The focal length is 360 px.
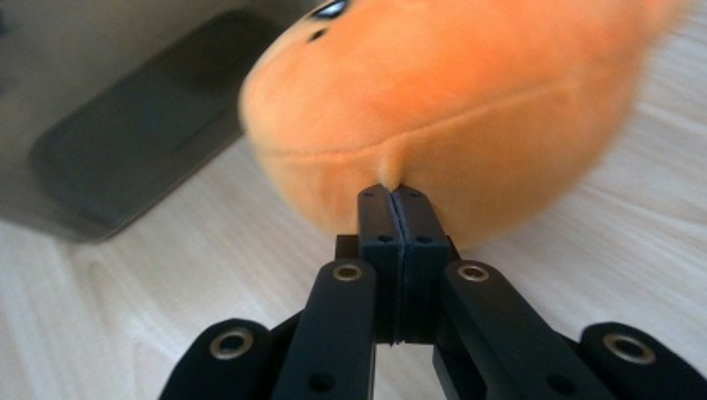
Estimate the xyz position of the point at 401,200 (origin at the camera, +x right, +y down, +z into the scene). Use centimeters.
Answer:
(1.3, 0.0, 9.7)

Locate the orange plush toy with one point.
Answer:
(467, 109)

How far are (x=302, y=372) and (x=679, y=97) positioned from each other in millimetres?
246

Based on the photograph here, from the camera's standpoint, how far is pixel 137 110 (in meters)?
0.25

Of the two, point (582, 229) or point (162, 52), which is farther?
point (162, 52)

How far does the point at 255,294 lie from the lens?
17.4 cm

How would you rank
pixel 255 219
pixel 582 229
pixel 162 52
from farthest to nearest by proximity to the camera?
pixel 162 52
pixel 255 219
pixel 582 229

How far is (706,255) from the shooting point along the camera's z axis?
153 mm

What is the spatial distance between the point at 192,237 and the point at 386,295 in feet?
0.49

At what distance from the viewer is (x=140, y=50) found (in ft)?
0.95

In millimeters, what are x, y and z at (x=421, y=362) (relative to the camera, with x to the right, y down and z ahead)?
(28, 67, 149)

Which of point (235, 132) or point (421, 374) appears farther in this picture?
point (235, 132)

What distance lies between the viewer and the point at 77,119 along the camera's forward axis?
0.26m

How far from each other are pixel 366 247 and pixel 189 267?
142mm

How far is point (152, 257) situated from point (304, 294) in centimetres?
8.8

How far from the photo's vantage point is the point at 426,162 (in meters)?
0.11

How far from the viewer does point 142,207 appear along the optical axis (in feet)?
0.69

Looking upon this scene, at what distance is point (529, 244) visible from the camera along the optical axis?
16.6 centimetres
